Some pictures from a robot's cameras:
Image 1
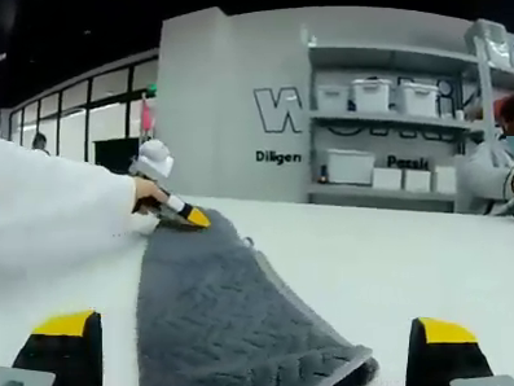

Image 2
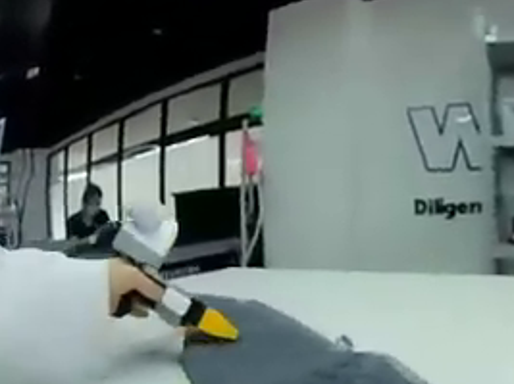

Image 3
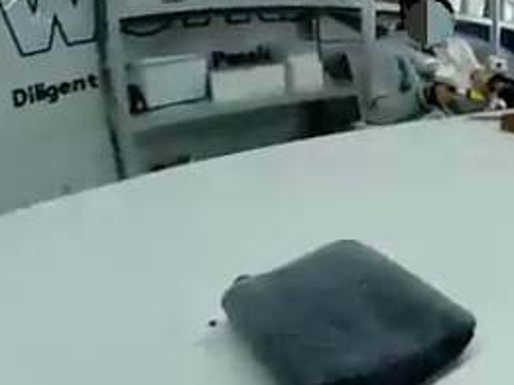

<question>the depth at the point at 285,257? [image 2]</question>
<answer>3.02 metres.</answer>
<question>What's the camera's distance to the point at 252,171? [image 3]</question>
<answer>0.92 metres.</answer>
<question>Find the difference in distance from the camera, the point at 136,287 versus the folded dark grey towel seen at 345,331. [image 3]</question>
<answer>0.19 metres.</answer>
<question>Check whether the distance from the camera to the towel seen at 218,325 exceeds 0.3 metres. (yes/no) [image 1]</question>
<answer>No.</answer>
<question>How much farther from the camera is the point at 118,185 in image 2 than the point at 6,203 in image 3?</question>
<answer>3.19 metres.</answer>
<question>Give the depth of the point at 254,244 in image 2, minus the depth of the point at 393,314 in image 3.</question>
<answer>2.76 metres.</answer>
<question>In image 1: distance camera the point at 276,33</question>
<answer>2.54 metres.</answer>
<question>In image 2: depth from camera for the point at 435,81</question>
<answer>2.51 metres.</answer>
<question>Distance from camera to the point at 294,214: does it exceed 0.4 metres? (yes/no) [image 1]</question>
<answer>Yes.</answer>
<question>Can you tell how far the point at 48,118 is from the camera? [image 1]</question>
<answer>4.29 metres.</answer>
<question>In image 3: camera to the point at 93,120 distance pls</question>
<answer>2.42 metres.</answer>
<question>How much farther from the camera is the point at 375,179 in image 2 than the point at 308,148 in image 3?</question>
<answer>1.65 metres.</answer>
